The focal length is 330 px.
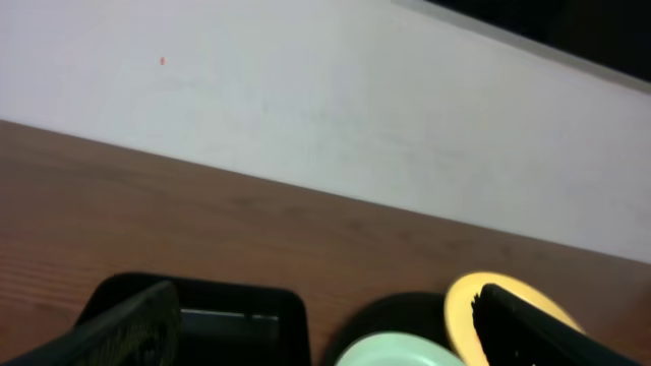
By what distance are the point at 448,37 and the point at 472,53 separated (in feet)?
0.18

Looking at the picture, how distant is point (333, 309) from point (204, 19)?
1.423 feet

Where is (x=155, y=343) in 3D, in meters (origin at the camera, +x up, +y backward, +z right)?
(-0.041, -0.084, -0.044)

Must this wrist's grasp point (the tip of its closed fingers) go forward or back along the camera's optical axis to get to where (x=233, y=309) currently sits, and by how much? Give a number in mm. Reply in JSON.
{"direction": "forward", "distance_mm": 244}

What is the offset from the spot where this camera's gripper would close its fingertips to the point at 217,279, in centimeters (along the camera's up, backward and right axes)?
(-7.6, -28.5, -12.7)

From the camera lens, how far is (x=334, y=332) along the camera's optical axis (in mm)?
362

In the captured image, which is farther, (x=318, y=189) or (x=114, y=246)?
(x=318, y=189)

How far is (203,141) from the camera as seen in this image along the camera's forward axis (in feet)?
1.84

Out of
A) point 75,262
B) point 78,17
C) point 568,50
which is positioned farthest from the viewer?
point 568,50

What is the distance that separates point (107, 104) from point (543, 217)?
0.89m

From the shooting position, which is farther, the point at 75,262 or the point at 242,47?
the point at 242,47

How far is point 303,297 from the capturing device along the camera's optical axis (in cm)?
39.6

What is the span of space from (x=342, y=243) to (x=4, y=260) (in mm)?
393

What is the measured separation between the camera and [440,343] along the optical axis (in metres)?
0.39

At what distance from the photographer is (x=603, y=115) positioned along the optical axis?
63.3 centimetres

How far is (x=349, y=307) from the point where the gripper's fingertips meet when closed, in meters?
0.33

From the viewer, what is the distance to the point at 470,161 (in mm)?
644

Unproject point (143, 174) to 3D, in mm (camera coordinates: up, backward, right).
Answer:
(15, -515, -288)

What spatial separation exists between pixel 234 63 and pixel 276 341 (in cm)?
39.5

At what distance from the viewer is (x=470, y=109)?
59.1 centimetres

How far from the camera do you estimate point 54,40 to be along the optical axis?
461 mm

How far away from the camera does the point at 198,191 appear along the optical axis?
522mm

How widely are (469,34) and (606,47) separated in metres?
0.26

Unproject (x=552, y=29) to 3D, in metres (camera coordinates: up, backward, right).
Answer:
(0.257, -0.546, 0.376)

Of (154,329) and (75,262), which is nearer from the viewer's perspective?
(154,329)

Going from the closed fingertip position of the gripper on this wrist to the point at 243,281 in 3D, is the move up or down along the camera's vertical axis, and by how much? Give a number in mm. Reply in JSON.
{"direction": "down", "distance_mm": 82}

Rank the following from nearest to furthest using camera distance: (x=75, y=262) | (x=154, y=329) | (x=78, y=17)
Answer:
(x=154, y=329), (x=75, y=262), (x=78, y=17)
